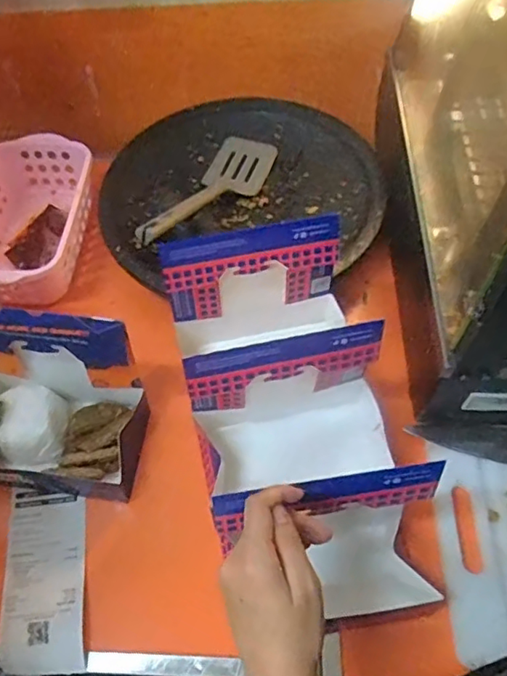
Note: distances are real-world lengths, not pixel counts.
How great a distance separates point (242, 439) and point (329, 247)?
0.217 metres

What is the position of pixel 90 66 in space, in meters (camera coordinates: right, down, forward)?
(-0.255, -0.418, 0.930)

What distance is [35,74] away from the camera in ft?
3.035

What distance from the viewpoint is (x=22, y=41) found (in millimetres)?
888

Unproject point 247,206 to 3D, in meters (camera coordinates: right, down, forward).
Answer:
(-0.010, -0.168, 0.777)

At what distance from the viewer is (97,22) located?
2.888 ft

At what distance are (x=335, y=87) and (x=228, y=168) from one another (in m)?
0.291

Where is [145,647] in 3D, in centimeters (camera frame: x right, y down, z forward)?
(-10.0, 28.9, 50.7)

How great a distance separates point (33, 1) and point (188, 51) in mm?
229

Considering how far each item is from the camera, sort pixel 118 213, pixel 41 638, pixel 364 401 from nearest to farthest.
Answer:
pixel 41 638, pixel 364 401, pixel 118 213

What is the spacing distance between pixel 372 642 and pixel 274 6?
33.08 inches

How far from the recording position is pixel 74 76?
3.083ft

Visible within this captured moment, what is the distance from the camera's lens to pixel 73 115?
3.211 ft

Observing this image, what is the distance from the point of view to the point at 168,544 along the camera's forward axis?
561mm

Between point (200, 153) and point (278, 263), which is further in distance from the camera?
point (200, 153)

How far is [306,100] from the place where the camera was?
1014 mm

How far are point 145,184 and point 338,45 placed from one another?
38.1 cm

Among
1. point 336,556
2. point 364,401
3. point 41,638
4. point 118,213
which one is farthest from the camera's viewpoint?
point 118,213

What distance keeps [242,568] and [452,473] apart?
0.311m

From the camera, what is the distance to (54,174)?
31.74 inches

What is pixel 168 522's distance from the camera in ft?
1.871

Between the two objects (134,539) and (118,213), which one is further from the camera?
(118,213)

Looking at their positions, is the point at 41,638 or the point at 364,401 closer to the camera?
the point at 41,638
